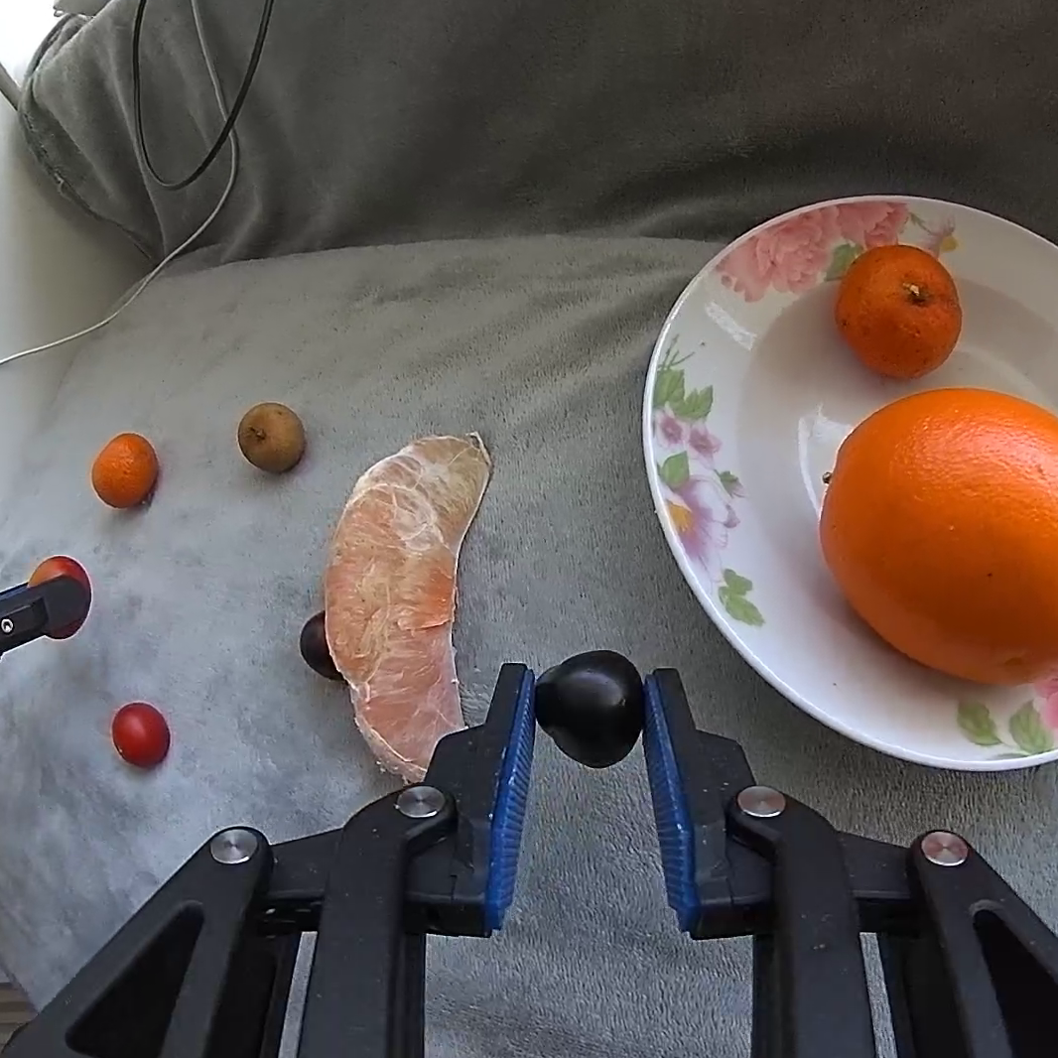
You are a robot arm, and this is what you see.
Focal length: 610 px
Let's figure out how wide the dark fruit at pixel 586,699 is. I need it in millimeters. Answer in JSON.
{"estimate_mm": 22}

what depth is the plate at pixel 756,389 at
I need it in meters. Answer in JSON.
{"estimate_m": 0.172}

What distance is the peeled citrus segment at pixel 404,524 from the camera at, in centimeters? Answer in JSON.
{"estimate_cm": 17.0}

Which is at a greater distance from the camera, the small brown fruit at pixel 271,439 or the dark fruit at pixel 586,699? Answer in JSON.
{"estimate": "small brown fruit"}

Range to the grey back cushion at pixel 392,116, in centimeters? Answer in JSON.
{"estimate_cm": 22.6}

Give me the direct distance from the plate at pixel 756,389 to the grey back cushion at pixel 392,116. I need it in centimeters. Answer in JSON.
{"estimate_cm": 21.0}

